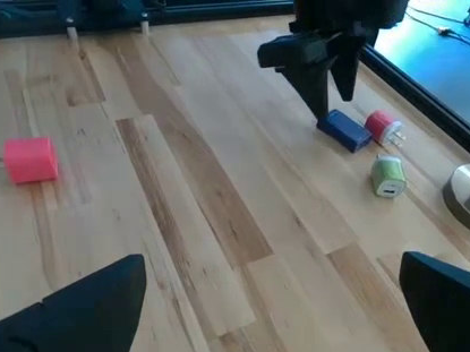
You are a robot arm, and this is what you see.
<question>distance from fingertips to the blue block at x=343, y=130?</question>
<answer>36.8 centimeters</answer>
